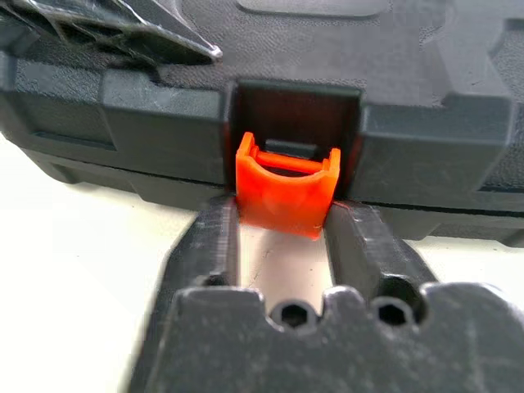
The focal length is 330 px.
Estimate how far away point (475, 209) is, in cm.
10.2
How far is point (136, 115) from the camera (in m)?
0.091
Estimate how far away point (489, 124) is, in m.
0.082
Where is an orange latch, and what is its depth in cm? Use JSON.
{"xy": [286, 192], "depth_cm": 9.3}
